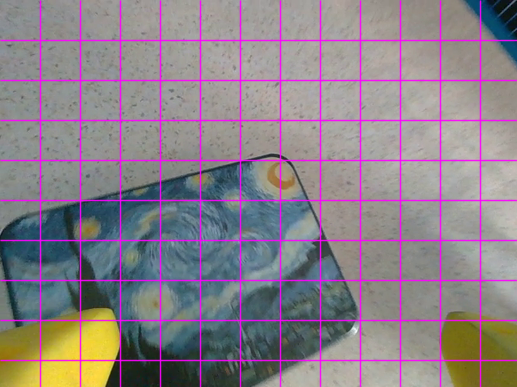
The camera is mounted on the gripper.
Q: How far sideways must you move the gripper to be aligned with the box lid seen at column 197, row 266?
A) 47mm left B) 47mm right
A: A
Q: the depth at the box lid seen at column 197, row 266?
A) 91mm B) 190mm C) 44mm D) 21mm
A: B
